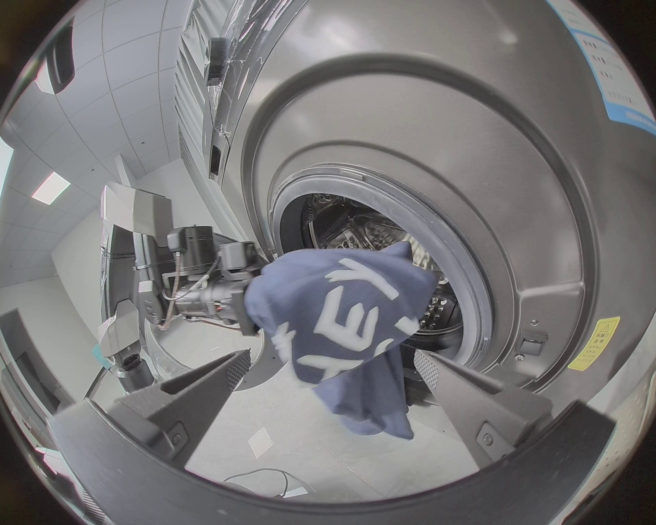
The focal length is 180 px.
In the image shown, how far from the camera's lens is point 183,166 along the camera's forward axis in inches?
110.04

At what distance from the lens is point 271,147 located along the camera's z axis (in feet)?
0.532

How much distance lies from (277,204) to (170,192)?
13.622 ft

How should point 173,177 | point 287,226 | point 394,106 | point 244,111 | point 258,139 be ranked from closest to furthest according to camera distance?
point 394,106 < point 244,111 < point 258,139 < point 287,226 < point 173,177

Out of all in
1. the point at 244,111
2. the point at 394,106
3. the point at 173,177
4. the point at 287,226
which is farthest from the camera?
the point at 173,177

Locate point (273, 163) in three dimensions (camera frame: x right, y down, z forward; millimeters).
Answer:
(-60, -111, 178)

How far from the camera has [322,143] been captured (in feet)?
0.397

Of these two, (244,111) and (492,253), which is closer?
(492,253)

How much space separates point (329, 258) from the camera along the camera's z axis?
0.142m

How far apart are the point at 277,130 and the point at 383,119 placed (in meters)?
0.108

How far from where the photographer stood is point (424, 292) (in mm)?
132

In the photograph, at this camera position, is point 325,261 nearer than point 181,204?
Yes

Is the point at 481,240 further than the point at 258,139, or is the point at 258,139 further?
the point at 258,139

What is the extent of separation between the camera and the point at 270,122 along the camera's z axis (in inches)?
5.37

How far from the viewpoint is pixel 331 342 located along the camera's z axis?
11.0 cm

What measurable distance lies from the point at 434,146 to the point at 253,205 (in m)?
0.283

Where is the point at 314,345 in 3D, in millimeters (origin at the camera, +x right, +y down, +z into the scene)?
(-8, 53, 108)

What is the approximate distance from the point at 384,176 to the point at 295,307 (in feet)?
0.332

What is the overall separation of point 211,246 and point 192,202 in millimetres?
3898

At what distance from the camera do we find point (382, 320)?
0.117 meters

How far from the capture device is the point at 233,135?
179mm

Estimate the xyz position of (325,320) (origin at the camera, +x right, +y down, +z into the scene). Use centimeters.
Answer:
(-0.1, 3.8, 11.2)

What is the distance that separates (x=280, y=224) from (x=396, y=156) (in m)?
0.187
